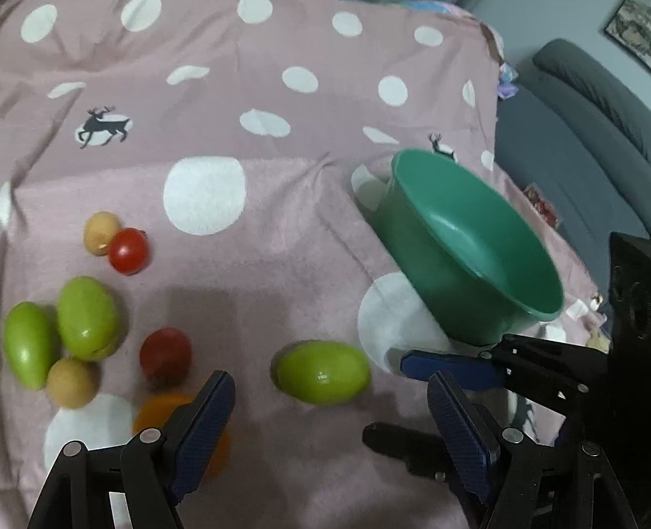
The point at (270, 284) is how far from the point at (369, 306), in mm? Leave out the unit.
69
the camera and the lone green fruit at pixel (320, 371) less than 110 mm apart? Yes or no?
no
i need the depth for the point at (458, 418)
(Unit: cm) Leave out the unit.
7.7
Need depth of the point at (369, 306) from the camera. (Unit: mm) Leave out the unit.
200
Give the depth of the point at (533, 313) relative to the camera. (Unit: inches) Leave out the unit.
6.7
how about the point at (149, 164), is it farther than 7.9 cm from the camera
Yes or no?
yes
